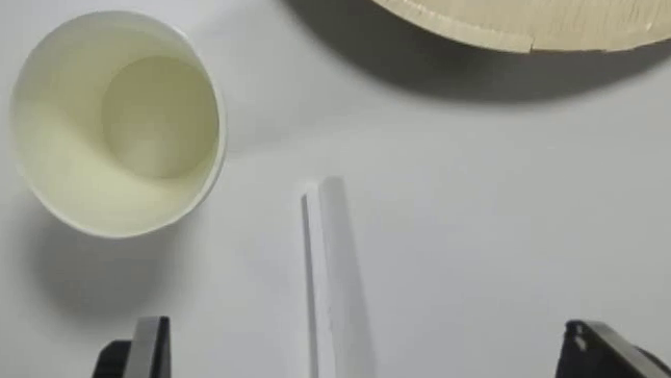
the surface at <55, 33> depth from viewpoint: 0.23 metres.
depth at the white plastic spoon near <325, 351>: 0.34 metres.
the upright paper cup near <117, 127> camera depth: 0.32 metres.
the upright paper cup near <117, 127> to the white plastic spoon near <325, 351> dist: 0.14 metres.
